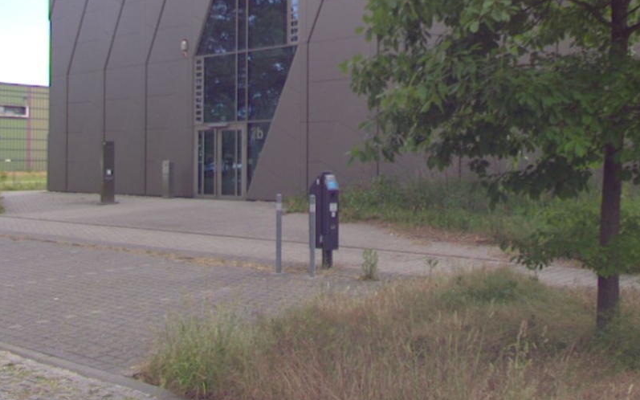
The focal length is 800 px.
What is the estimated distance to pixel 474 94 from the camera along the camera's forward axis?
493 cm

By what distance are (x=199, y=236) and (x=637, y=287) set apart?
9633mm

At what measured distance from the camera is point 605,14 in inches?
244

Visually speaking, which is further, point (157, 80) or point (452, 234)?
point (157, 80)

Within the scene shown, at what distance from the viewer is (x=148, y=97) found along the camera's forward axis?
98.8ft

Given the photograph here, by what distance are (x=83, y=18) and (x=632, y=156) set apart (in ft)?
99.9

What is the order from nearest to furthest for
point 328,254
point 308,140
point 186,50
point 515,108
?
point 515,108, point 328,254, point 308,140, point 186,50

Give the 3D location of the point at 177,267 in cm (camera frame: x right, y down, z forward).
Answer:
(-221, 100, 1242)

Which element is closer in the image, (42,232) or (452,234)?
(452,234)

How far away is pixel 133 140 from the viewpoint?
3068cm

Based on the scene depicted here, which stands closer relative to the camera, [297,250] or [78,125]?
[297,250]

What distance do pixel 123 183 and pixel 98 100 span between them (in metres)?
3.71

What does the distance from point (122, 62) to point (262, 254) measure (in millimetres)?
19732

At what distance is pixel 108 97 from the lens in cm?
3174

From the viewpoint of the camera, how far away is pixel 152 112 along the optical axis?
29898 mm

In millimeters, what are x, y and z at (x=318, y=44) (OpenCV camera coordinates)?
(-65, -4633, 24333)

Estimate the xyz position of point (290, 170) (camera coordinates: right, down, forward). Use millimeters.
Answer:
(-947, -911, 25337)

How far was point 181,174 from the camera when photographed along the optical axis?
28909mm

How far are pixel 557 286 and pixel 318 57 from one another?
53.8 ft

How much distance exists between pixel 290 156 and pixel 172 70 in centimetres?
678

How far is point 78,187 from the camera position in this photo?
3329 centimetres

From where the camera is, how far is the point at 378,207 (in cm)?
1948

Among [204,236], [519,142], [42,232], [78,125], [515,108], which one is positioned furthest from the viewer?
[78,125]
